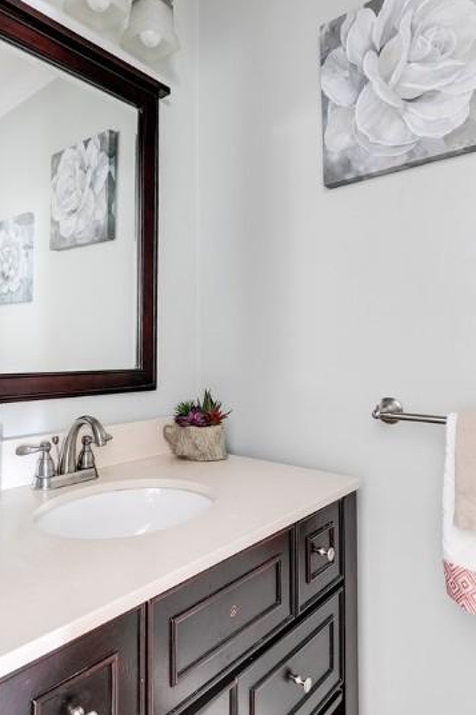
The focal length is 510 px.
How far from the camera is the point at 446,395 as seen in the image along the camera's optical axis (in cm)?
121

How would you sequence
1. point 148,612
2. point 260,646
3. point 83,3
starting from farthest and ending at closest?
point 83,3 > point 260,646 > point 148,612

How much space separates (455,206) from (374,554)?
87 centimetres

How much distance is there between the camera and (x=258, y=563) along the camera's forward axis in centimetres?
99

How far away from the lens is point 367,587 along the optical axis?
4.47 ft

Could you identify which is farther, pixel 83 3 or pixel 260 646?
pixel 83 3

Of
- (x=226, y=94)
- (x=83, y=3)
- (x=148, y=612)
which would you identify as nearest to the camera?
(x=148, y=612)

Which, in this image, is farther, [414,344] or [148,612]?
[414,344]

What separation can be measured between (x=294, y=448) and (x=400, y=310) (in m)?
0.49

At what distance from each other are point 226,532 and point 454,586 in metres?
0.51

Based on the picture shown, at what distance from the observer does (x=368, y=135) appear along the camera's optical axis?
1.28m

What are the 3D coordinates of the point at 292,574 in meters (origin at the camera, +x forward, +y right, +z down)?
(1.08, 0.11, 0.43)

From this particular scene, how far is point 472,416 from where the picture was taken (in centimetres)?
109

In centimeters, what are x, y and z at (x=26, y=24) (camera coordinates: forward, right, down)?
(113, -50, -79)

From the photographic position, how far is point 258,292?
154 cm

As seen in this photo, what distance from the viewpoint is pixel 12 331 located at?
45.9 inches

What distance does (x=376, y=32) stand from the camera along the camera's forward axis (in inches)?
49.1

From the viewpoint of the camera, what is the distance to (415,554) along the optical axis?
1.28 meters

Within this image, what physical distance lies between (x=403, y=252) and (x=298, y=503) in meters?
0.64

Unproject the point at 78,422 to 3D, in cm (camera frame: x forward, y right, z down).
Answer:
(121, -38, 15)

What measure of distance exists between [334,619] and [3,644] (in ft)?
2.83

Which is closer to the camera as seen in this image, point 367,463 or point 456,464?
point 456,464

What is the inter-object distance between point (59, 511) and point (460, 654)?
939 millimetres
